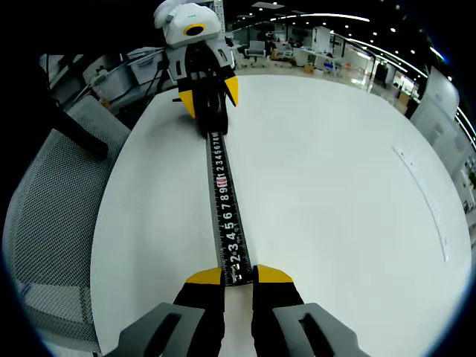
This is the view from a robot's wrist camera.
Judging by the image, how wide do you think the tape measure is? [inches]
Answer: 1.0 inches
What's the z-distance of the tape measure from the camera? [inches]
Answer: 4.9 inches
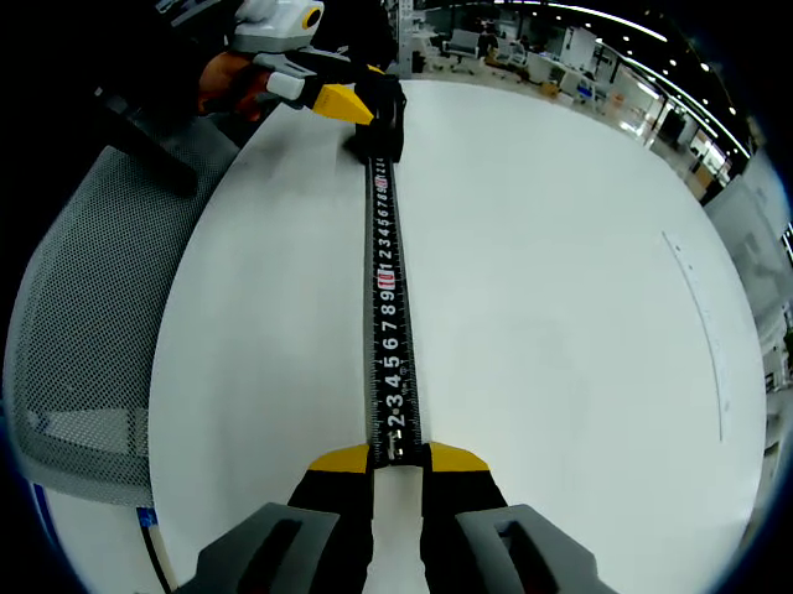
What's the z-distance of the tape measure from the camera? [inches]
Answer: 4.6 inches
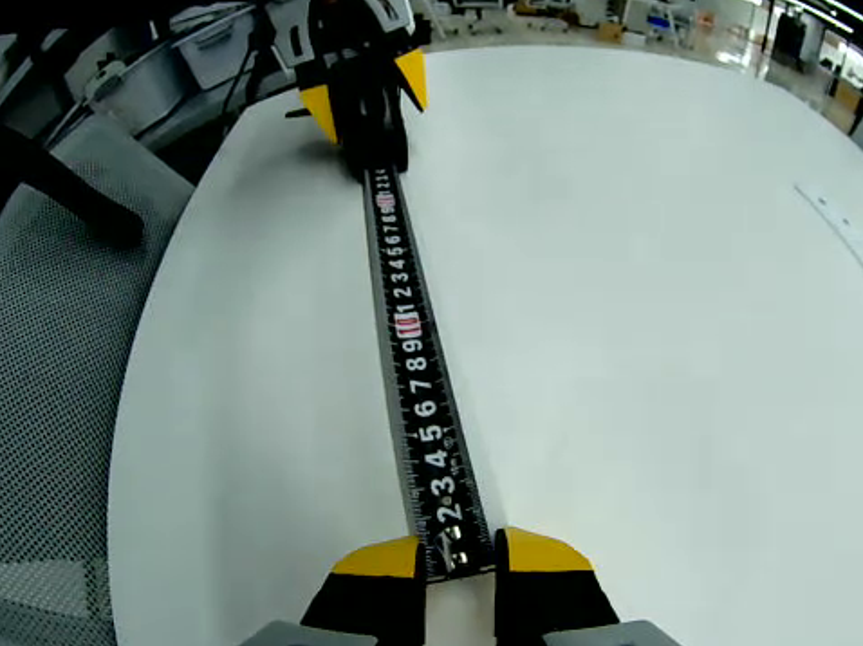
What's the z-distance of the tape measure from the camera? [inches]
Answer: 4.8 inches
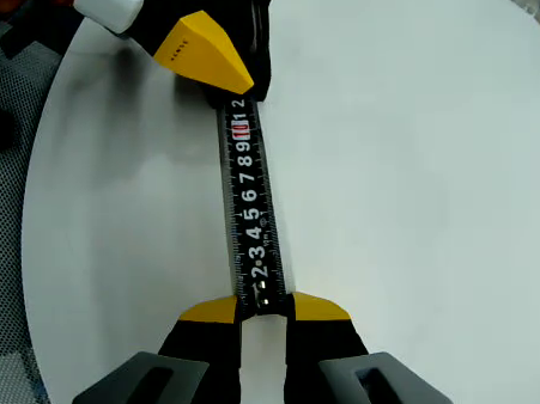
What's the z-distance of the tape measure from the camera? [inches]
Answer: 4.7 inches
